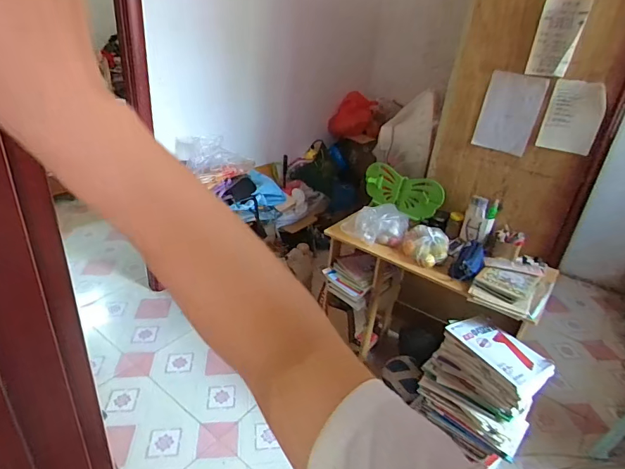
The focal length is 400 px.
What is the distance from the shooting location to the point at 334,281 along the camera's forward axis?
1932mm

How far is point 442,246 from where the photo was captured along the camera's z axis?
1.674 metres

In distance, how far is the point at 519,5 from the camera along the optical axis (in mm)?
1727

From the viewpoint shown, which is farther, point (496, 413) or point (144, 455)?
point (144, 455)

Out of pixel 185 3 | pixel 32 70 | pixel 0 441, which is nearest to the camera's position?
pixel 32 70

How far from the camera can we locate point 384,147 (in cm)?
233.6

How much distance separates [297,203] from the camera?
9.371 ft

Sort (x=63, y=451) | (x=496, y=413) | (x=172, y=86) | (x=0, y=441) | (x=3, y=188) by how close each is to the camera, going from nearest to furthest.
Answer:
(x=3, y=188) → (x=0, y=441) → (x=63, y=451) → (x=496, y=413) → (x=172, y=86)

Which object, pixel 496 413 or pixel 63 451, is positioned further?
pixel 496 413

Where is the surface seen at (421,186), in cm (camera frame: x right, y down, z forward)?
(51.1, -22.6, 189.8)

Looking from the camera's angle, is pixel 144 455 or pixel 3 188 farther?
pixel 144 455

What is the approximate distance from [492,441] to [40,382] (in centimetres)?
149.0

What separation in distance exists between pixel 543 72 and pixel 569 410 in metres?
1.580

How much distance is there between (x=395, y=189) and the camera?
2.005 metres

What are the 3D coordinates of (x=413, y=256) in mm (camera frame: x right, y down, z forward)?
(420, 92, 1679)

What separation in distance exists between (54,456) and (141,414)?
1.718 m

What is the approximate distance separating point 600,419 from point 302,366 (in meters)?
2.292

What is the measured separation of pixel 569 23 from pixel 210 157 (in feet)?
5.931

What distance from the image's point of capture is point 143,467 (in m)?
1.663

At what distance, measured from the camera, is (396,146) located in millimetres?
2260

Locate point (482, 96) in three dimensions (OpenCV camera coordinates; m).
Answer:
(0.761, -0.619, 1.809)

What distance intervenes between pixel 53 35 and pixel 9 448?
28.6cm

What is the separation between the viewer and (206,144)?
2.319 metres
